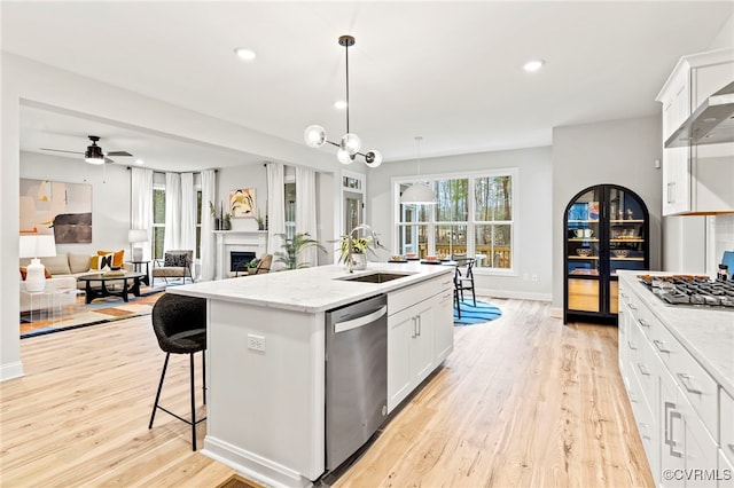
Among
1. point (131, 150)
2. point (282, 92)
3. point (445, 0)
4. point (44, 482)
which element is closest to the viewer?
point (44, 482)

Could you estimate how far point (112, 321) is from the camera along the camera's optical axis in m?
5.28

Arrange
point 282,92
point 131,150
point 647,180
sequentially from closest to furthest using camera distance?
point 282,92 < point 647,180 < point 131,150

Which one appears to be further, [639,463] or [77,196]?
[77,196]

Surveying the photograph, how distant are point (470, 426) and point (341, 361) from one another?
113cm

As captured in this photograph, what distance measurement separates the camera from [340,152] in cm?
318

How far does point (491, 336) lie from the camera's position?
459 cm

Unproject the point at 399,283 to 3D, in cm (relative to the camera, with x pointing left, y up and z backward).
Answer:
(-22, -27, -257)

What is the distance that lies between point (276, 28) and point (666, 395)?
10.4ft

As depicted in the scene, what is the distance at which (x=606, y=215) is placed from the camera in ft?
16.0

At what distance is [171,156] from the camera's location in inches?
304

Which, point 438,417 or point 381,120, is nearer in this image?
point 438,417

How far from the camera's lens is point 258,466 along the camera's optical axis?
1.96 m

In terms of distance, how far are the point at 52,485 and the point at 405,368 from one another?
2.01 metres

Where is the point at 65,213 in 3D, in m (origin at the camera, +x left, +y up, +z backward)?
(6.14, 0.62, -7.75)

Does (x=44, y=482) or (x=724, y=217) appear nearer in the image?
(x=44, y=482)

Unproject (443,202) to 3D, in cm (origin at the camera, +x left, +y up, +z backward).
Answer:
(-158, 86, -785)

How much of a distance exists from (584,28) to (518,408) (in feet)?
9.26

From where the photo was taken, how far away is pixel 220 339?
2.09 m

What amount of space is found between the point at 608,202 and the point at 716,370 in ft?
14.8

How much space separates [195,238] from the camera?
966 cm

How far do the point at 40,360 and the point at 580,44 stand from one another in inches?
221

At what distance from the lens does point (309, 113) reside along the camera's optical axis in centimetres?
484
